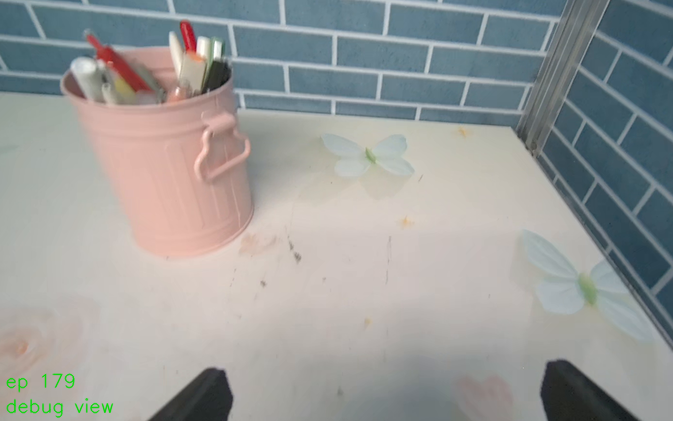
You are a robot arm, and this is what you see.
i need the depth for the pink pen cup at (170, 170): 0.22 m
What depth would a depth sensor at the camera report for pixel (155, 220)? 0.25 m
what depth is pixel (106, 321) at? 0.23 m
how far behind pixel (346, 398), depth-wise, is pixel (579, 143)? 0.18 m
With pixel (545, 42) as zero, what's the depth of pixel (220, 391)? -0.29 m
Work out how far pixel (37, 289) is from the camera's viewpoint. 0.25 m
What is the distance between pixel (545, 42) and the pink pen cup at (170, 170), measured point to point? 0.45 m
